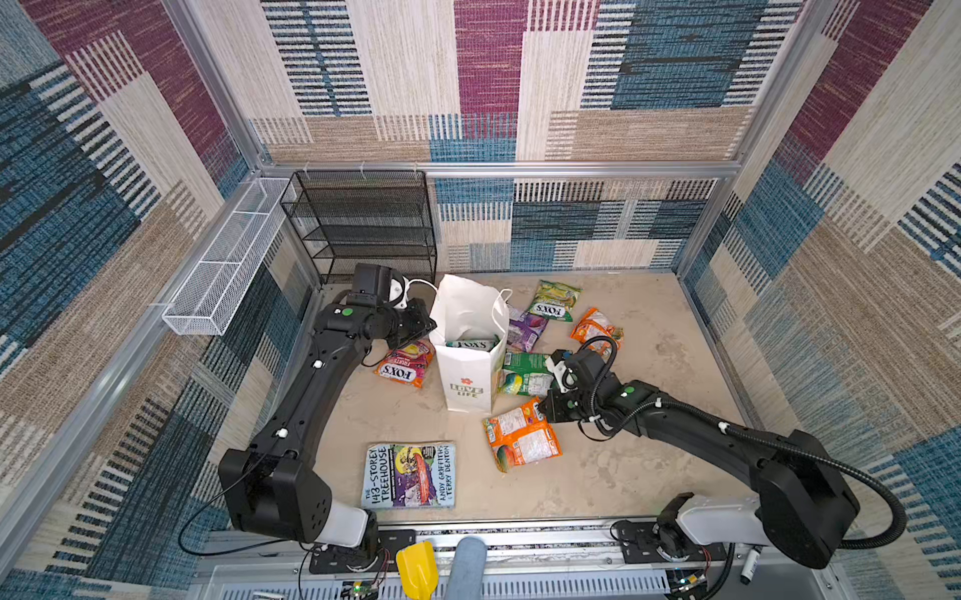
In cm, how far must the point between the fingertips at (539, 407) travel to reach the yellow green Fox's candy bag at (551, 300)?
37.4
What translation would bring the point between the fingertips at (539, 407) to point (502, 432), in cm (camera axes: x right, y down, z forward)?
-8.2, 5.7, 0.4
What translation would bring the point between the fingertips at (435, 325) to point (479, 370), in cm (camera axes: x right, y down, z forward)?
9.5, 9.2, -2.8
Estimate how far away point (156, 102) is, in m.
0.666
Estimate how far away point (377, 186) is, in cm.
102.1
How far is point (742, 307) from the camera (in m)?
0.994
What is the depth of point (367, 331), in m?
0.563
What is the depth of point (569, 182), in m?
1.047
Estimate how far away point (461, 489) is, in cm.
82.8
